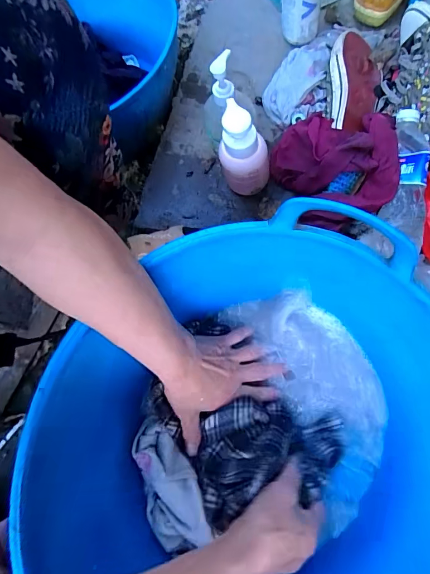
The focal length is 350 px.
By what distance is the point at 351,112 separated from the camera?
1.572 ft

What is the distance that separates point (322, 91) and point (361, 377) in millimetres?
443

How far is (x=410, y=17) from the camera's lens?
1.428ft

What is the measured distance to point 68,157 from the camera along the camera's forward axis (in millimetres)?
290

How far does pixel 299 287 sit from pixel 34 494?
311 millimetres

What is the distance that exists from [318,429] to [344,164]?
346 mm

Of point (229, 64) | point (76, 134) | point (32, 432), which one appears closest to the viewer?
point (76, 134)

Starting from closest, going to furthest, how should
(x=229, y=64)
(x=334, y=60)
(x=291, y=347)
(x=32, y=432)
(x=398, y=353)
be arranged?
(x=32, y=432) < (x=398, y=353) < (x=291, y=347) < (x=334, y=60) < (x=229, y=64)

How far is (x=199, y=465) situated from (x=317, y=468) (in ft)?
0.416

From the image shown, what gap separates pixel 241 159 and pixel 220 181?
0.111 m

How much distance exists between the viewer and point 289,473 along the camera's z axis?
1.258ft

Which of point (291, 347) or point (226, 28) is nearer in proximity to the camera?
point (291, 347)

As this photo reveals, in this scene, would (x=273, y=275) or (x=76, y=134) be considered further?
(x=273, y=275)

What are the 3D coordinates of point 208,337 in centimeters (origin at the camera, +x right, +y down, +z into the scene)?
(-0.2, 5.3, 42.8)

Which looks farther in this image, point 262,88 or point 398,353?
point 262,88

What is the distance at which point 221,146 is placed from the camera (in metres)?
0.440

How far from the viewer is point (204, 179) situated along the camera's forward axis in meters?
0.562

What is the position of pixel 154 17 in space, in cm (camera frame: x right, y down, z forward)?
(-11.0, -50.1, 60.7)

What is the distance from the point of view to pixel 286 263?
1.294 ft

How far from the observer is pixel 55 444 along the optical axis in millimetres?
368

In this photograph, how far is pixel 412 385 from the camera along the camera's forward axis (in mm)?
384

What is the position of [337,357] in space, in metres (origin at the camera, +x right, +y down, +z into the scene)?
(0.159, 0.086, 0.445)

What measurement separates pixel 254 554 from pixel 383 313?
24.2cm
